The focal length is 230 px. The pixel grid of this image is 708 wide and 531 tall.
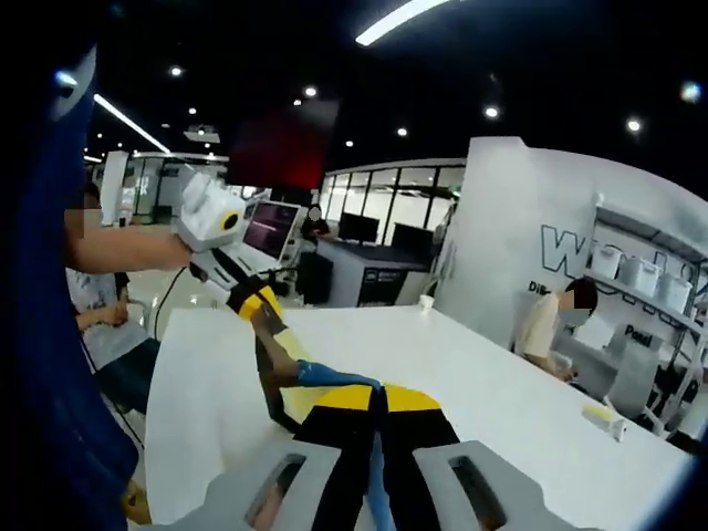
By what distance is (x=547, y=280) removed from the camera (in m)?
1.974

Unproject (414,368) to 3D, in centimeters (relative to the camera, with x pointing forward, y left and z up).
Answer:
(62.5, -13.0, -25.8)

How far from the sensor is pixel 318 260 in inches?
113.99

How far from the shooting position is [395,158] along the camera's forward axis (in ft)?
14.407

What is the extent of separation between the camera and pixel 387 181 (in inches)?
186.38

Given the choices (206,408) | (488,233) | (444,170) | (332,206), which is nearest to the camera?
(206,408)

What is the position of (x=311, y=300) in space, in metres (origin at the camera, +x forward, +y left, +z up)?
(3.029, 0.752, -0.293)

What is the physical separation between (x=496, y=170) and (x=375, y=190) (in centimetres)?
313.0

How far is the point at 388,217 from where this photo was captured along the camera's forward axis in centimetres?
469.9

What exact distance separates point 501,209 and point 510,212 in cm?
11.5

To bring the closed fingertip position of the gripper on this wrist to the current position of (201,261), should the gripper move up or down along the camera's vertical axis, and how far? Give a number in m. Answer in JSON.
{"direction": "up", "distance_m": 0.075}

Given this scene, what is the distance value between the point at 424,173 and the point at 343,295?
2.844 meters

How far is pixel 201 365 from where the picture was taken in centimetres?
40.7

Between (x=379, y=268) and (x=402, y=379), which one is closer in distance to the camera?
(x=402, y=379)

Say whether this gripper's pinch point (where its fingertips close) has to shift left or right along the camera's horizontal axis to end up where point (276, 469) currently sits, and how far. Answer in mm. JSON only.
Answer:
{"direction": "left", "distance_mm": 37}

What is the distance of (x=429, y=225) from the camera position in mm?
3881

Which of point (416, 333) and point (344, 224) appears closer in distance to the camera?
point (416, 333)

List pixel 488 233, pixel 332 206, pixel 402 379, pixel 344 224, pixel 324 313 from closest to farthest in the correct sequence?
1. pixel 402 379
2. pixel 324 313
3. pixel 488 233
4. pixel 344 224
5. pixel 332 206

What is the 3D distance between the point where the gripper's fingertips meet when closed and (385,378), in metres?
0.477

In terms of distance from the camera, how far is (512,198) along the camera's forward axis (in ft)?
7.190

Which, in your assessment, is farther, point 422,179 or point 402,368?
point 422,179

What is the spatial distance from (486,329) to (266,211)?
2.489 m

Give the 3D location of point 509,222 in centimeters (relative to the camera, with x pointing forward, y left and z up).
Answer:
(224.7, -158.2, 62.1)

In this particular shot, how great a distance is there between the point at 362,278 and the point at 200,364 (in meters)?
2.082

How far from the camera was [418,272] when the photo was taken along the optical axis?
2.701 metres

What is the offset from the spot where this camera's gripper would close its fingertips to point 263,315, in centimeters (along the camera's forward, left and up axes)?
(11.5, 12.9, 1.3)

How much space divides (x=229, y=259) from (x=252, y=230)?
807 millimetres
